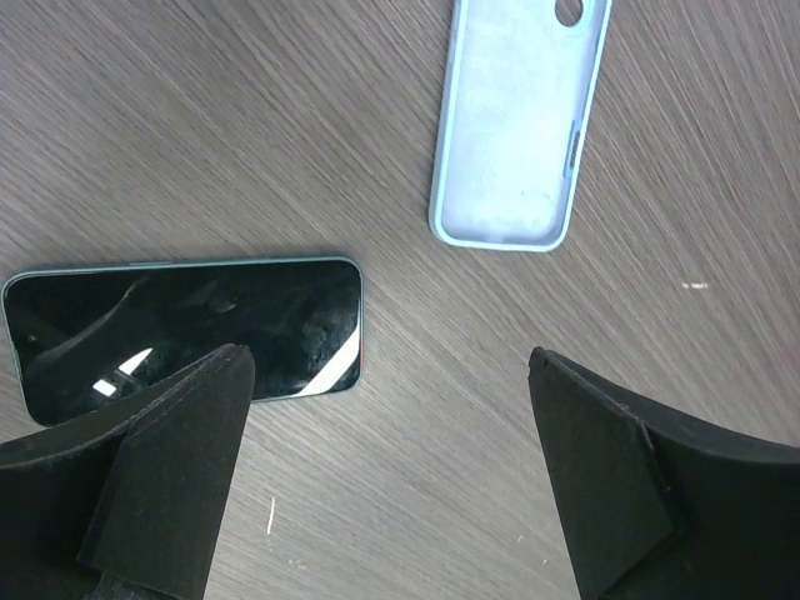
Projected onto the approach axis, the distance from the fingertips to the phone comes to 1.9 in.
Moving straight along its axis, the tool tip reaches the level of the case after 5.6 in.
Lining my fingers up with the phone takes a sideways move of 3.6 in left.
